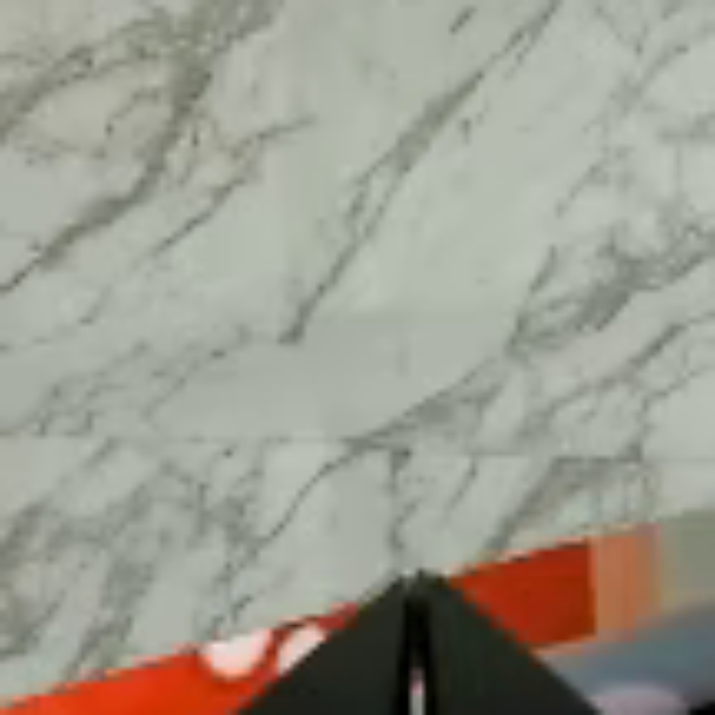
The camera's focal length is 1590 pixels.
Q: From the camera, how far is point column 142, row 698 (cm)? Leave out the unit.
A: 30.7
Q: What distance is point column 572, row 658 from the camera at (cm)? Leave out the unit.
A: 36.0
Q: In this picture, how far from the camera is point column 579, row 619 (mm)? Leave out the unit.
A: 359
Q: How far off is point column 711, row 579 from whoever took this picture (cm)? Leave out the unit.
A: 37.8
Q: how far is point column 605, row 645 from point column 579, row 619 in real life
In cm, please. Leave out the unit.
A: 1.1
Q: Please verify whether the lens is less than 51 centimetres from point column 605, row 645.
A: Yes
